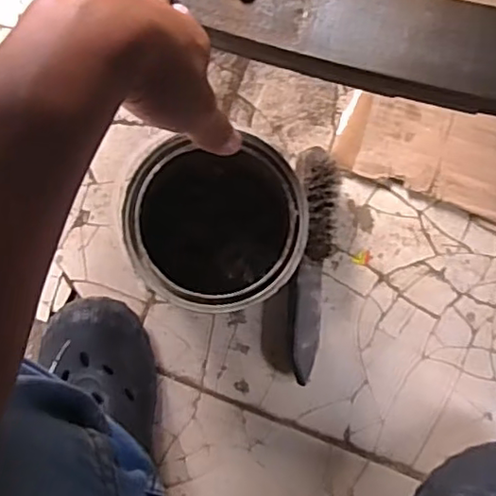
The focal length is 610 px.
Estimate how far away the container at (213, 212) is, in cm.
57.7
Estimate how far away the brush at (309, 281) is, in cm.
63.0
